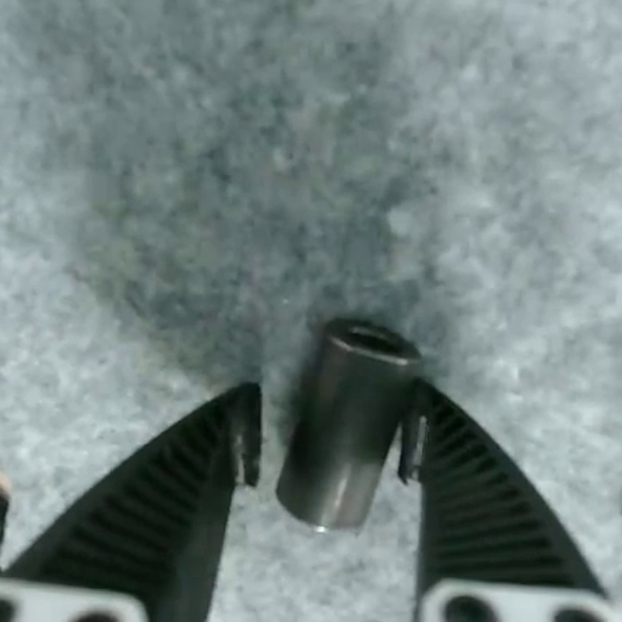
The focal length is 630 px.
longest side of the dark metal sleeve (inches): 1.5
the dark metal sleeve physical width (inches): 0.7
the dark metal sleeve depth estimate (inches): 4.2
